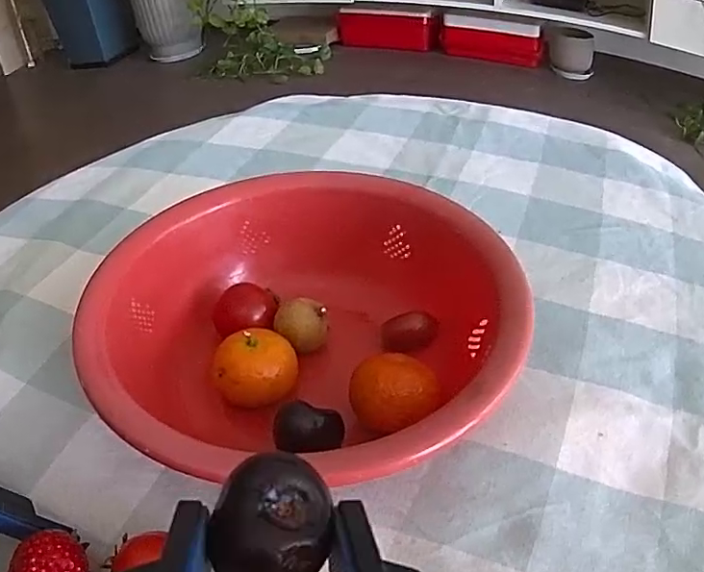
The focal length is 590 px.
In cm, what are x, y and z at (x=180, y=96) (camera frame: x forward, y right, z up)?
(191.2, -57.0, 67.1)

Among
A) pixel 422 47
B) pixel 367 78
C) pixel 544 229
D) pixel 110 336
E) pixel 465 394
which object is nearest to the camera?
pixel 465 394

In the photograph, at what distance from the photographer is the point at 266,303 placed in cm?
28.9

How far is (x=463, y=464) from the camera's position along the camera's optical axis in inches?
9.42

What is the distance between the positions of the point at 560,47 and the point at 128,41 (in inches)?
70.06

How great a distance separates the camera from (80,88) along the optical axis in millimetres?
2163

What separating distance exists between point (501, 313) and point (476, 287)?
0.117 feet

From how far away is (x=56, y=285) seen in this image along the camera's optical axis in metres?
0.345

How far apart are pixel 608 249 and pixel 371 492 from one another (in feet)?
0.745

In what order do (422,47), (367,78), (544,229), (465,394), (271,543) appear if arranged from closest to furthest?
(271,543), (465,394), (544,229), (367,78), (422,47)

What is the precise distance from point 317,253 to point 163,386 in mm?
115

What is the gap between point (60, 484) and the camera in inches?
9.27

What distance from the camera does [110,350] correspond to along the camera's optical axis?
230 millimetres

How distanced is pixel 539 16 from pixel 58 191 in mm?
1733

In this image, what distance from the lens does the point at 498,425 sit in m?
0.255

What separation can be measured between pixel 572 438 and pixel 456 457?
2.20 inches

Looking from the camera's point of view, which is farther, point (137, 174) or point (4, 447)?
point (137, 174)

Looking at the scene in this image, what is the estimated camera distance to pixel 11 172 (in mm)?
1669

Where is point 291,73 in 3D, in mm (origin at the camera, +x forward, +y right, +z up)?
(1951, -188, 742)

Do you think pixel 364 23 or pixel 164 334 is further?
pixel 364 23

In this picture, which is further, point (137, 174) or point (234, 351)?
point (137, 174)

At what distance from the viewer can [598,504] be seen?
221 mm

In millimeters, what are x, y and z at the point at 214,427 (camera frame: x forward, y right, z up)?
(252, -61, -63)
